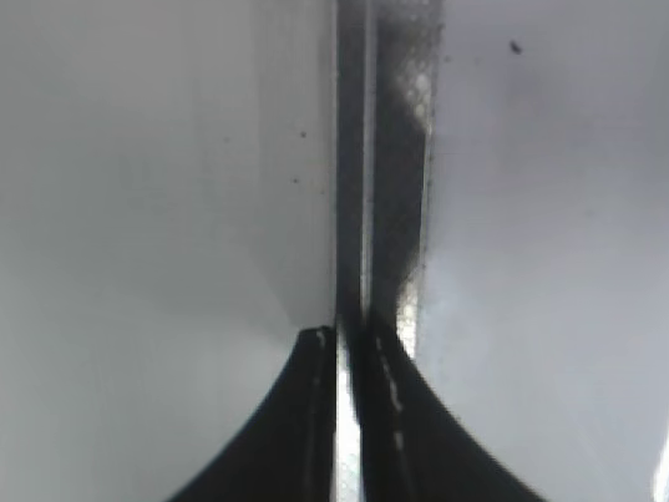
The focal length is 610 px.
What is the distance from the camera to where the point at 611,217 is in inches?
4.45

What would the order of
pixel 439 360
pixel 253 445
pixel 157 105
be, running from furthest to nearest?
pixel 439 360
pixel 157 105
pixel 253 445

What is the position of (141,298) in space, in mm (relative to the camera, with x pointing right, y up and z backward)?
(-37, -9, -118)

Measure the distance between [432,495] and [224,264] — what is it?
0.060 meters

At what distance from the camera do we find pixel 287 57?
9.8 centimetres

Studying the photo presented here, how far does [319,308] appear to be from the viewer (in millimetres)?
120

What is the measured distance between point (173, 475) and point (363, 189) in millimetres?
80

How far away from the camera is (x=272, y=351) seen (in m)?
0.125

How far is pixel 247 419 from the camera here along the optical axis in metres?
0.132

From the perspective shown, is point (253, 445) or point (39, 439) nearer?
point (253, 445)

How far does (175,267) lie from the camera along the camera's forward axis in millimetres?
115

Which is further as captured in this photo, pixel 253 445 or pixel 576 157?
pixel 576 157

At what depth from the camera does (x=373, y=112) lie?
0.103 meters

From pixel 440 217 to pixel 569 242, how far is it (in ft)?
0.082

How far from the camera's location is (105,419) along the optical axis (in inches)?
5.18

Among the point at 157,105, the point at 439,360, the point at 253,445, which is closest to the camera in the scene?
the point at 253,445

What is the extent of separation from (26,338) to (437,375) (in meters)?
0.082

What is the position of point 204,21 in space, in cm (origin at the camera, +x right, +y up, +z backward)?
(-2.1, 3.6, -9.5)

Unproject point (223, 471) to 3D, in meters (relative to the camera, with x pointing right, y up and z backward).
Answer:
(-0.013, -0.026, -0.075)

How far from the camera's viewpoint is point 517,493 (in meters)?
0.070

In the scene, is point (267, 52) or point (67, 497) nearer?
point (267, 52)

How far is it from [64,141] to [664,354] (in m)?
0.121
